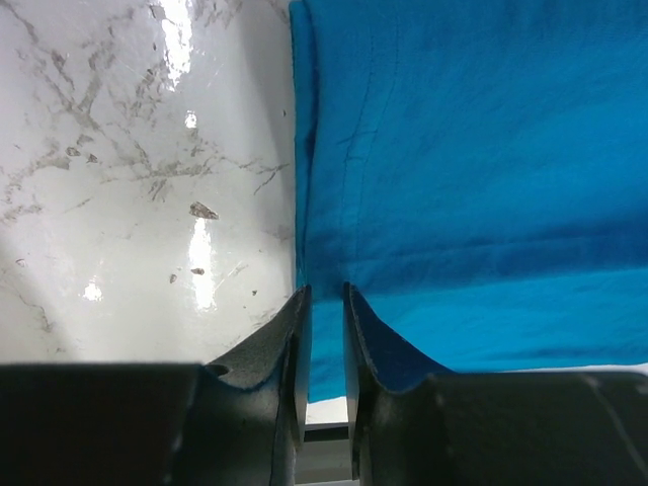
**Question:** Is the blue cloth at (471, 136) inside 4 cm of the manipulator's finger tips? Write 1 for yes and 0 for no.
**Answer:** 0

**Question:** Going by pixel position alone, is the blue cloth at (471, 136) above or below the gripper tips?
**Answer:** above

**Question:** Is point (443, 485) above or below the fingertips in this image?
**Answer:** below

